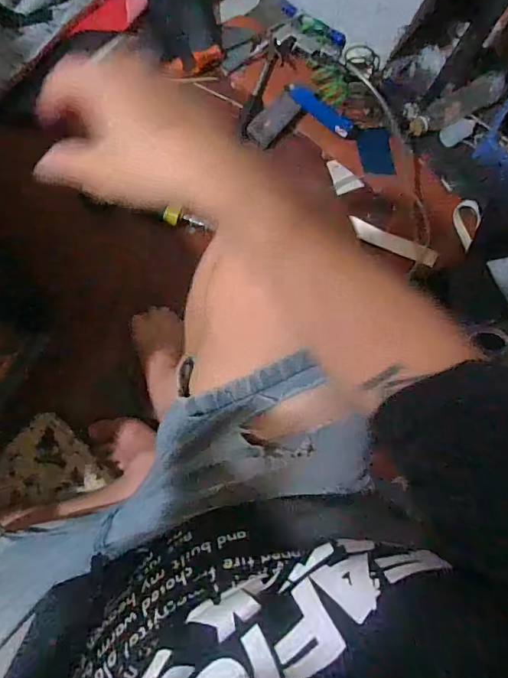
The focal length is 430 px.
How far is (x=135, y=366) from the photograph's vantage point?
27.62 inches

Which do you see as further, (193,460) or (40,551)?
(40,551)

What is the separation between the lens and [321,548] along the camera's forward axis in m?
0.30

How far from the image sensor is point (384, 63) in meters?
0.72

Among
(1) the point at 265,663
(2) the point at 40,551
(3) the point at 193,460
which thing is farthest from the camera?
(2) the point at 40,551

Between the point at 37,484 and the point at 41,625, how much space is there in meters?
0.28

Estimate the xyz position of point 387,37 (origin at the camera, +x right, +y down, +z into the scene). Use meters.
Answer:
(0.228, -0.517, 0.688)

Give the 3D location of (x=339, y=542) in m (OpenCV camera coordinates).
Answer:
(0.055, 0.130, 0.294)

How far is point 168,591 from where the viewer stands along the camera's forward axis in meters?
0.33

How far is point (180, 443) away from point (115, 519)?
112mm

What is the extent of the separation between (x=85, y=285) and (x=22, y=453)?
26.3cm

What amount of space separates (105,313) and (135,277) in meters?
0.08

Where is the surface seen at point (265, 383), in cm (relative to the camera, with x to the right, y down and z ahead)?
(0.9, 3.6, 37.4)

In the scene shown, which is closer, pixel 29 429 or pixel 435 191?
pixel 29 429

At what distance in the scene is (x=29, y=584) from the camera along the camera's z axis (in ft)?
1.49

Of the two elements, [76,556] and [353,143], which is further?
[353,143]

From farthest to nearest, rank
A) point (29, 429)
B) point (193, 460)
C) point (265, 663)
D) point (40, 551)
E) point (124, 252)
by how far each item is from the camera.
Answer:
point (124, 252)
point (29, 429)
point (40, 551)
point (193, 460)
point (265, 663)

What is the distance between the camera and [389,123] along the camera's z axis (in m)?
0.73

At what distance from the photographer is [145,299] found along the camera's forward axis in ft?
2.31

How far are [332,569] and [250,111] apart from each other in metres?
0.71

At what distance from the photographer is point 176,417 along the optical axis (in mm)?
437

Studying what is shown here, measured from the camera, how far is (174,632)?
29.9 cm

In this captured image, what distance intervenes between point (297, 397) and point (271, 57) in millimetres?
629
